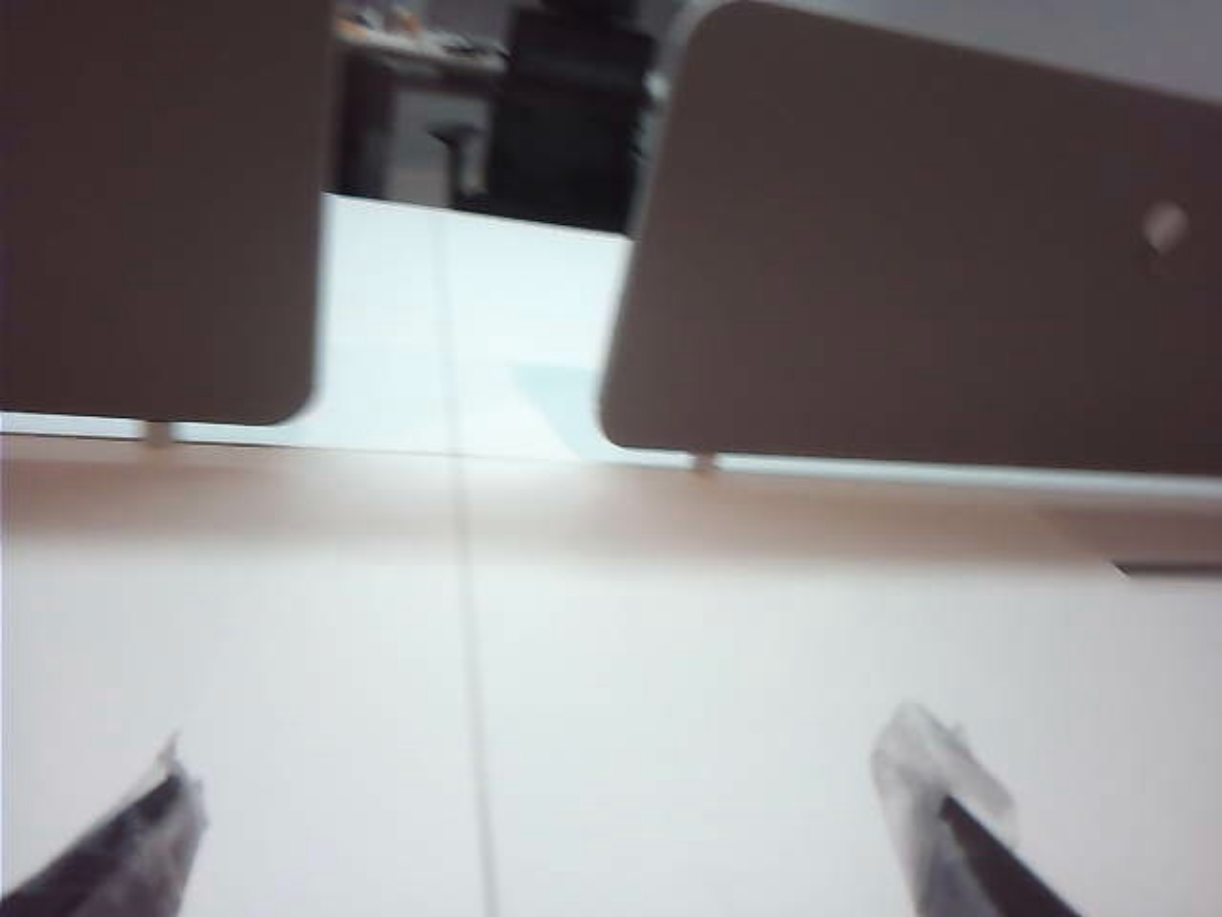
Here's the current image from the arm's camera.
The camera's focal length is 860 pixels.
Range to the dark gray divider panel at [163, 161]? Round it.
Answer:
About 20 inches.
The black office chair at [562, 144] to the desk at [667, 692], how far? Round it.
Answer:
Approximately 99 inches.
